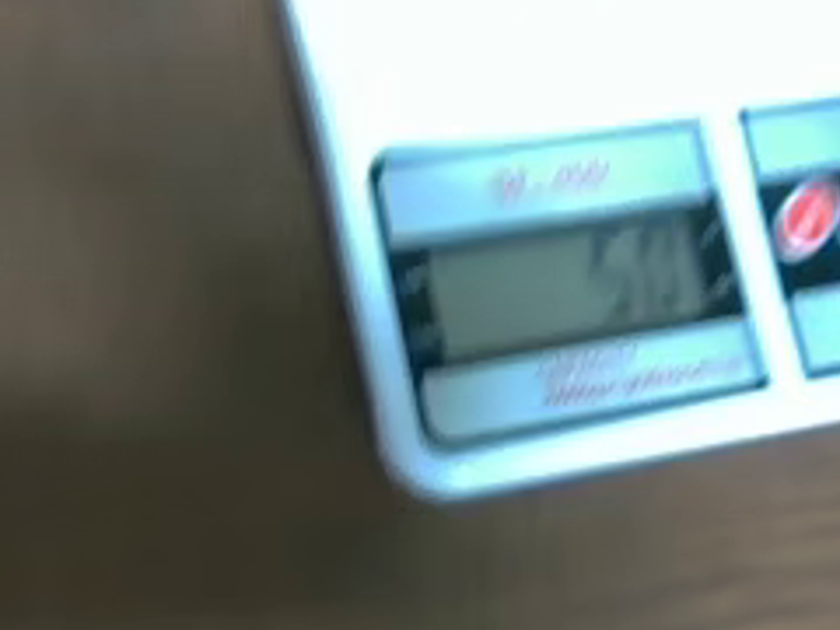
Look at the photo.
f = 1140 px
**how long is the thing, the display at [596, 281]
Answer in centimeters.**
5.2

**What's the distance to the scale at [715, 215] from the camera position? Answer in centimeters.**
21.6

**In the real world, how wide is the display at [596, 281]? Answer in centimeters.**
2.0

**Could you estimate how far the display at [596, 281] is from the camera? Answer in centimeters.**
21.0

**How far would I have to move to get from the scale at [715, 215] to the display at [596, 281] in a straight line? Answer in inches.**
1.1

